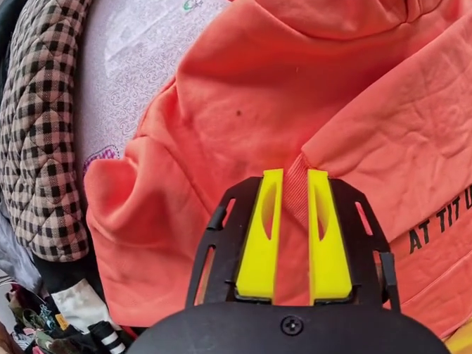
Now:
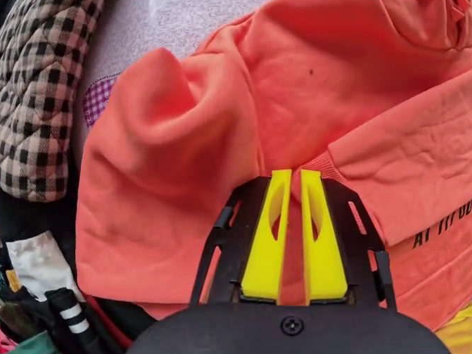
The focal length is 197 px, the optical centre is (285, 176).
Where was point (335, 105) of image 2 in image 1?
[272, 137]
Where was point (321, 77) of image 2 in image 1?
[250, 114]
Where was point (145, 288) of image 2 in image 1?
[156, 316]
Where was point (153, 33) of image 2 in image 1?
[111, 113]
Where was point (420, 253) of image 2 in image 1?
[422, 256]
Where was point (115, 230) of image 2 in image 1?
[125, 275]
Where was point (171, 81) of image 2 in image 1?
[110, 182]
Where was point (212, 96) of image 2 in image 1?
[138, 185]
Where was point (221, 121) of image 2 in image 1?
[151, 201]
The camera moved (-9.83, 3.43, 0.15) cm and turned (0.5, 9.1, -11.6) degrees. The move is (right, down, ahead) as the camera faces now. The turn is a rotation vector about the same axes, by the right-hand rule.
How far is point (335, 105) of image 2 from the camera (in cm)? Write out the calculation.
Match in image 1: (272, 137)
Lens distortion: small
Corrected for the turn = (272, 137) rotated by (-0.5, -9.1, 11.6) degrees = (248, 133)
Shift in x = 248 − 335 = -87 px
Pixels from centre = 248 − 285 = -37 px
Depth = (focal length × move right − pixels from centre × move ahead) ÷ shift = (197 × (-9.83) − (-37) × 0.15) ÷ (-87) = (-1936.51 − (-5.55)) ÷ (-87) = -1930.96 ÷ (-87) = 22.2 cm
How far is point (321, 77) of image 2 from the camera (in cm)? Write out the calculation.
Match in image 1: (250, 114)
Lens distortion: too large to triangulate
Depth by eye ≈ 20.4 cm
